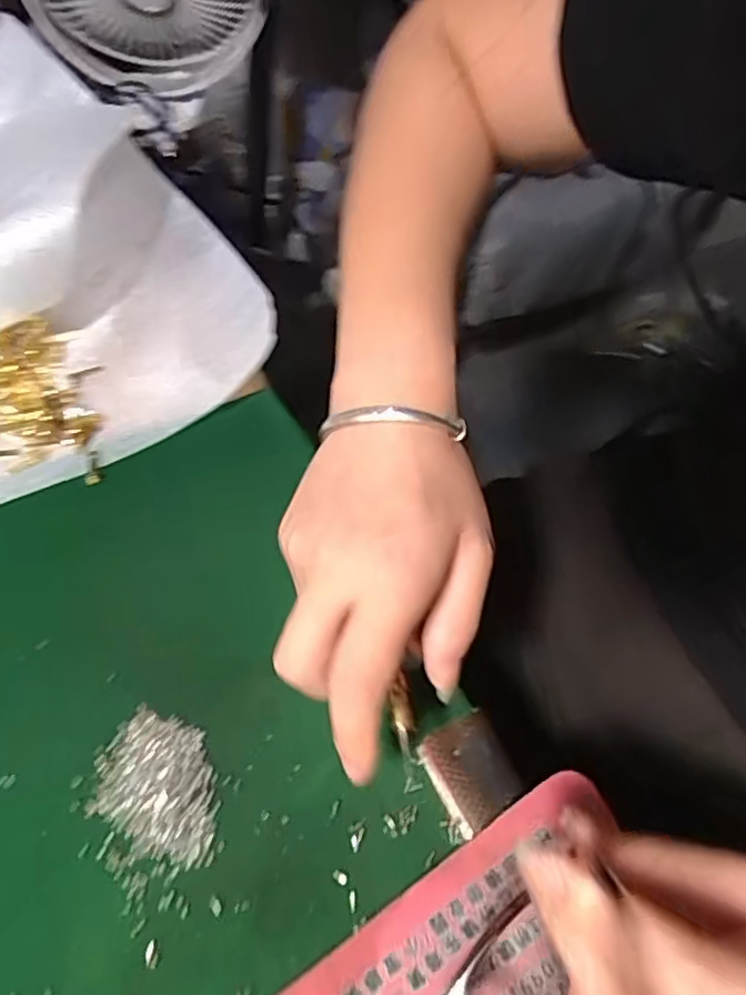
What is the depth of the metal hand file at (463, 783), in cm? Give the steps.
Endpoints: (440, 726), (493, 820)
Real span ~ 4.4 cm
Apparent span = sqrt((493 - 440)**2 + (820 - 726)**2) = 108 px
Focal length ~ 670 px
Depth = focal length * real span / apparent span = 670 * 4.4 / 108 = 27.3 cm
